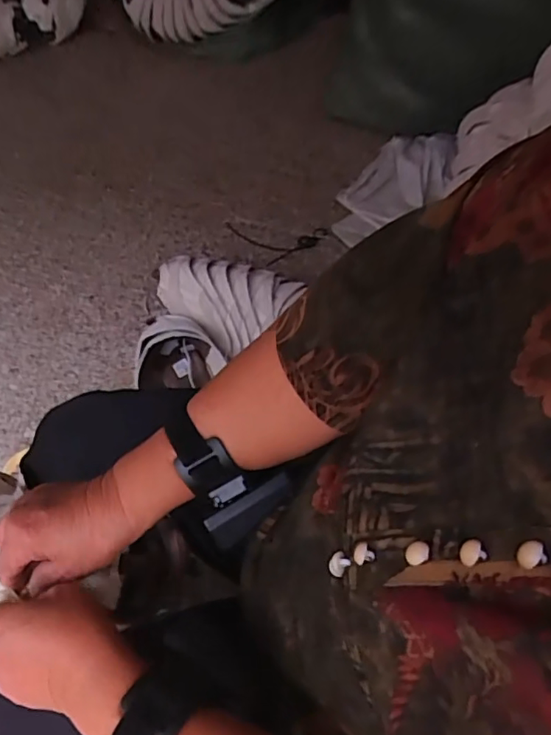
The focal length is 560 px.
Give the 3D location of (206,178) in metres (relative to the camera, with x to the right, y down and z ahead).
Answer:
(-0.158, -0.370, 1.240)

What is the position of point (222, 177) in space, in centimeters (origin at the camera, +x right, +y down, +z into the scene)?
(-12.5, -37.0, 124.3)

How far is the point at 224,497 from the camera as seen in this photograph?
1.256 feet

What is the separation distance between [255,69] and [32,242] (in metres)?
0.618

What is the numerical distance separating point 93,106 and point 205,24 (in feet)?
0.955

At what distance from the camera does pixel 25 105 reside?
1378 mm

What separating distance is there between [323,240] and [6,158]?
2.415ft

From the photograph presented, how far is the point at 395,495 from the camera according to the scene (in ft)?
0.886

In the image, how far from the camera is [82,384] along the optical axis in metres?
0.998

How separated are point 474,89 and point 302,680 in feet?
3.614

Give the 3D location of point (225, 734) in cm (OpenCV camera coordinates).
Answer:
(-2.6, 19.4, 26.5)

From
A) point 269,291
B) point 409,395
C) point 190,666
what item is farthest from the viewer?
point 269,291

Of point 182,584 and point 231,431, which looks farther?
point 182,584

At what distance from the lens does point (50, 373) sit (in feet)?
3.291

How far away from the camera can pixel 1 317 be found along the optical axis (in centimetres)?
106.6

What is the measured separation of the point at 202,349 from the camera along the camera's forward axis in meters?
0.959

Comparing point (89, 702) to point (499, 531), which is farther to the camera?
point (89, 702)

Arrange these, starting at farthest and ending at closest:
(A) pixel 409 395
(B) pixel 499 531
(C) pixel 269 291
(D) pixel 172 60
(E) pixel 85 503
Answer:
1. (D) pixel 172 60
2. (C) pixel 269 291
3. (E) pixel 85 503
4. (A) pixel 409 395
5. (B) pixel 499 531

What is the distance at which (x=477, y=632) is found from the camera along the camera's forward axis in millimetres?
190

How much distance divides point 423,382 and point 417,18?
926mm

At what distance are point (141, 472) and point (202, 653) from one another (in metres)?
0.124

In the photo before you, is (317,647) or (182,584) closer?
(317,647)

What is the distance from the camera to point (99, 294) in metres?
1.098
